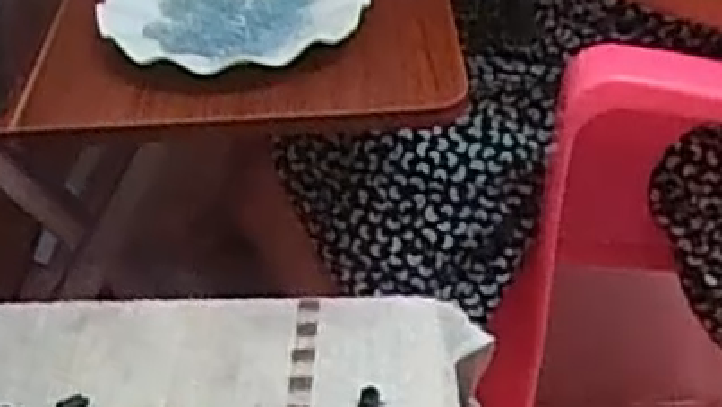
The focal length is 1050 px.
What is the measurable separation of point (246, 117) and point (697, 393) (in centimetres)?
71.8

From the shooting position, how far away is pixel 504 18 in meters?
0.913

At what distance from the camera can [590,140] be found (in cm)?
73.1

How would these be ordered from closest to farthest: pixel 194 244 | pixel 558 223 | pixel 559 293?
pixel 558 223
pixel 559 293
pixel 194 244

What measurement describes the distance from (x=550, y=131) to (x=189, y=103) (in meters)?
0.310

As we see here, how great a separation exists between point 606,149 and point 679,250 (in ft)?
0.422

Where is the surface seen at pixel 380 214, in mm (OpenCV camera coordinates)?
(15, 8, 854)

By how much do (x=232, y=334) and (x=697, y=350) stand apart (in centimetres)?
73.1

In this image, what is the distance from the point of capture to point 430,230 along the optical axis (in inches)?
33.32

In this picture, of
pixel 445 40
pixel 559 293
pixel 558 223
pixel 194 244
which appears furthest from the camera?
pixel 194 244

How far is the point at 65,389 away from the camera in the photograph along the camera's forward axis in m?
0.501

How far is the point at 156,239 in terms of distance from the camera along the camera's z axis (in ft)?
4.079

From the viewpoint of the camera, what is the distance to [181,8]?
724mm

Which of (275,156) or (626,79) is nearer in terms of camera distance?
(626,79)

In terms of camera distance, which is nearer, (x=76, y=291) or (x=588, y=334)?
(x=588, y=334)

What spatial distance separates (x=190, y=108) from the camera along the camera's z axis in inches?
25.42

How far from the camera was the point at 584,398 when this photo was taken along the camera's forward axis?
1.183 metres

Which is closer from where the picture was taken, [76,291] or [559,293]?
[559,293]

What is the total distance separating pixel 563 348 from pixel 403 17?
0.551 meters

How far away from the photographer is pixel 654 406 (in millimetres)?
1177

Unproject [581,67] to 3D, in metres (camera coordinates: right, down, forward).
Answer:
(0.150, -0.094, 0.731)

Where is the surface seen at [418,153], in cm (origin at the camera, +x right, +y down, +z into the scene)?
(4.5, -4.0, 83.9)

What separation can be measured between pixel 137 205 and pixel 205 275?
0.116 meters
